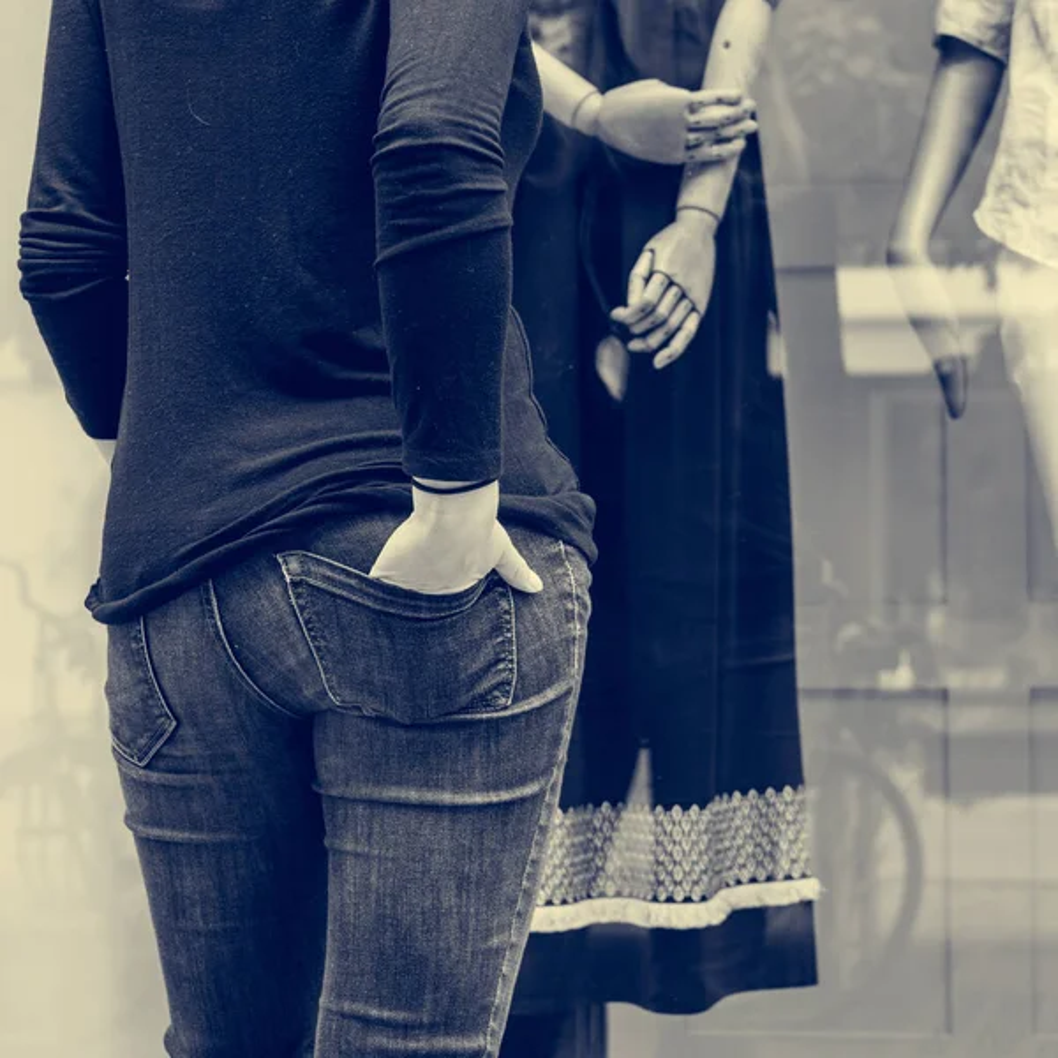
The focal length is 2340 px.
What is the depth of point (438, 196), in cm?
162.0
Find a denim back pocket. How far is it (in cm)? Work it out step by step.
Location: (404, 642)
Edge pixels: (295, 607), (514, 676)
Size in the image = √((514 − 295)² + (676 − 607)²) = 230 px
Actual size ≈ 16.7 cm
Distance = focal length × actual size ÷ size in the image = 2340 × 16.7 ÷ 230 = 169.9 cm
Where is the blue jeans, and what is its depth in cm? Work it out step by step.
Location: (346, 796)
Edge pixels: (288, 1055), (394, 521)
Size in the image = √((394 − 288)² + (1055 − 521)²) = 544 px
Actual size ≈ 40.7 cm
Distance = focal length × actual size ÷ size in the image = 2340 × 40.7 ÷ 544 = 175.1 cm
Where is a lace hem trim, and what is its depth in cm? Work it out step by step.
Location: (674, 910)
Edge pixels: (533, 924), (822, 893)
Size in the image = √((822 − 533)² + (924 − 893)²) = 291 px
Actual size ≈ 31.5 cm
Distance = focal length × actual size ÷ size in the image = 2340 × 31.5 ÷ 291 = 253.3 cm
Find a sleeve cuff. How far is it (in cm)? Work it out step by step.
Location: (454, 466)
Edge pixels: (404, 464), (501, 468)
Size in the image = √((501 − 404)² + (468 − 464)²) = 97 px
Actual size ≈ 6.9 cm
Distance = focal length × actual size ÷ size in the image = 2340 × 6.9 ÷ 97 = 166.5 cm
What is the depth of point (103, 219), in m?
1.87
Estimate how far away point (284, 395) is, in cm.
173.7
